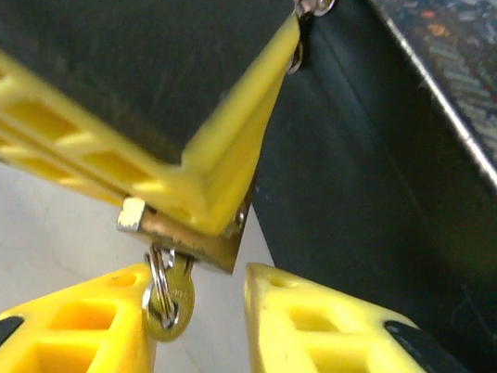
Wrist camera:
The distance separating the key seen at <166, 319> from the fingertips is 2.3 cm.
